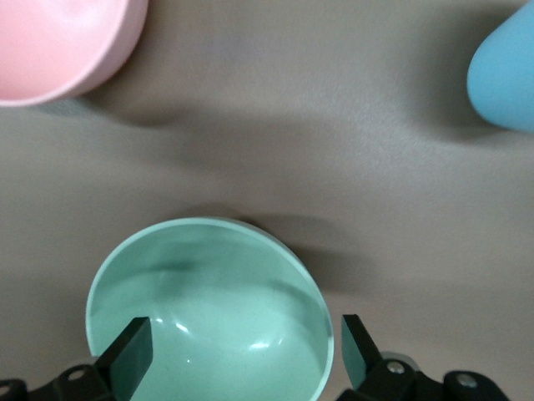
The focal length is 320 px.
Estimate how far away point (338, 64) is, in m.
0.191
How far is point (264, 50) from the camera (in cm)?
19.4
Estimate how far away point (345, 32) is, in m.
0.187
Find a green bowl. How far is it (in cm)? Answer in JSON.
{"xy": [236, 309], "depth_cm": 21.8}
